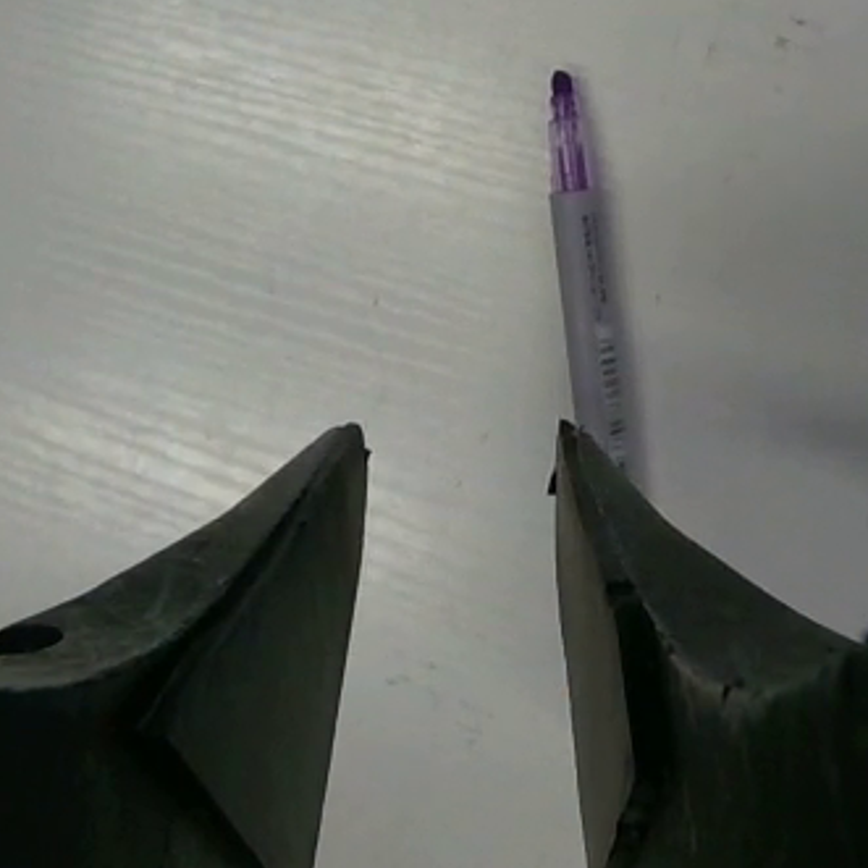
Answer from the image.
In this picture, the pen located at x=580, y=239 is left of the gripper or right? Hmm, right.
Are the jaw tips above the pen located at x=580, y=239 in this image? No.
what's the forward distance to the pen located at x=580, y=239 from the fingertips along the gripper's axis Close to 73mm.
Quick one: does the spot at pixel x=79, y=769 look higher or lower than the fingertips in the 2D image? In the 2D image, the spot at pixel x=79, y=769 appears lower than the fingertips.
